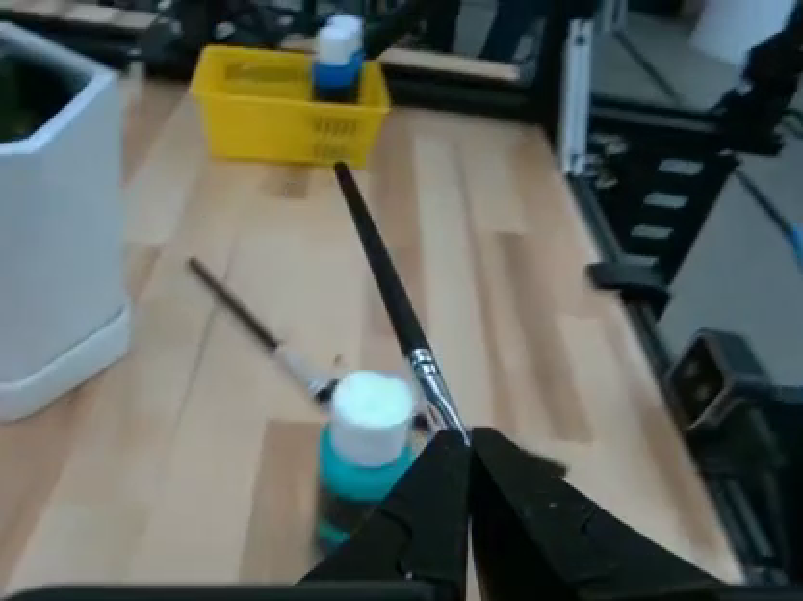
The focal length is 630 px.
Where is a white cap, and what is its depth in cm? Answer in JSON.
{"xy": [370, 397], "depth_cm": 20.9}
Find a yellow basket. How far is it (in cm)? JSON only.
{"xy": [268, 124], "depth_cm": 49.5}
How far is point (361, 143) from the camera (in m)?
0.52
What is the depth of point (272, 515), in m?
0.28
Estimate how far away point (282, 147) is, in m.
0.51
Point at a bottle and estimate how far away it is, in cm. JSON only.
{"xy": [362, 445], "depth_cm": 20.6}
